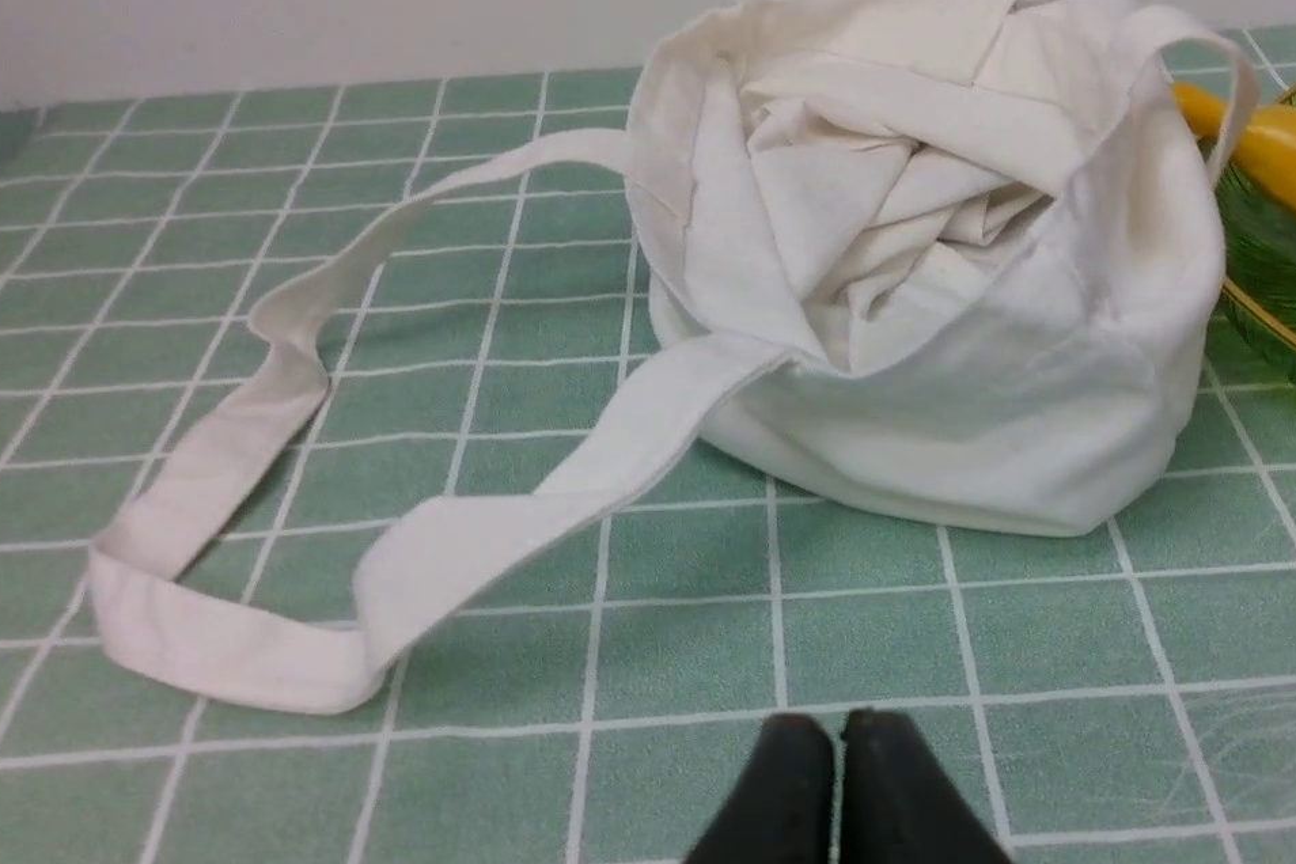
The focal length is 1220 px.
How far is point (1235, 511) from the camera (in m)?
0.345
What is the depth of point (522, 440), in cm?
38.0
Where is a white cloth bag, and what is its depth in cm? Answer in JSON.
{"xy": [942, 266], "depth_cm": 43.4}
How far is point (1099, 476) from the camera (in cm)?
31.1
